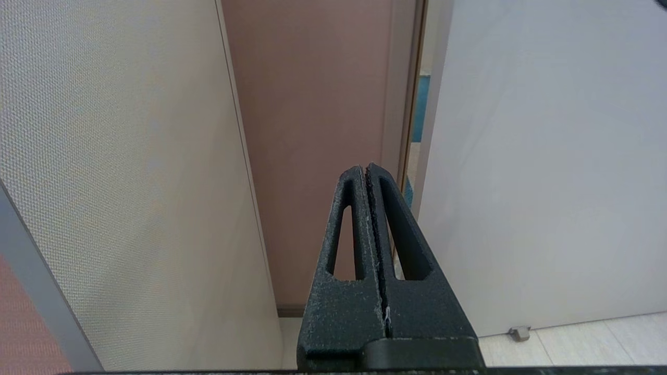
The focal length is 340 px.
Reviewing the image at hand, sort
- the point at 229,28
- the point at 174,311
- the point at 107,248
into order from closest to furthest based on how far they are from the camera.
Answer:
the point at 107,248
the point at 174,311
the point at 229,28

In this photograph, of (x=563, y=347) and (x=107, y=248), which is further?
(x=563, y=347)

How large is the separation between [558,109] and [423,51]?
0.686 feet

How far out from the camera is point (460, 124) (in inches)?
19.16

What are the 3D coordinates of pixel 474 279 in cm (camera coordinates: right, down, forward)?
(28.6, 17.5, 68.0)

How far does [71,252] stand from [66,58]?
0.388 ft

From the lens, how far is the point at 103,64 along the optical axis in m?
0.233

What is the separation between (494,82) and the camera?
455 mm

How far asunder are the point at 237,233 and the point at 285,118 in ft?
0.716

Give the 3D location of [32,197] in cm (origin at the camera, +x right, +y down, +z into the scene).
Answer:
(-16.2, 0.2, 18.1)

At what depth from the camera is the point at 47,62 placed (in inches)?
7.50

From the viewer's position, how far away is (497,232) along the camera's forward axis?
1.990 feet

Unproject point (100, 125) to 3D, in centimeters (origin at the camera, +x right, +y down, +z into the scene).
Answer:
(-15.9, -4.6, 23.0)

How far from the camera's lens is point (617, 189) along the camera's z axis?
56.1 cm

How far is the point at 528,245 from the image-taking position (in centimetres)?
62.8

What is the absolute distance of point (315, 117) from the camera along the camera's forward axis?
1.962ft

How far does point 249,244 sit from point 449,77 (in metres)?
0.407

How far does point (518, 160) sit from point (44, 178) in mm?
563

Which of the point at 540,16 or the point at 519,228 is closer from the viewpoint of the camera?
the point at 540,16

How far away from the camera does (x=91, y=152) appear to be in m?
0.222

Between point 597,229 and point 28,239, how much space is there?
778mm

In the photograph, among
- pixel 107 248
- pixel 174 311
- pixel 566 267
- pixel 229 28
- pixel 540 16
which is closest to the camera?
pixel 107 248

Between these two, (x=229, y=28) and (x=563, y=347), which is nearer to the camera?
(x=229, y=28)
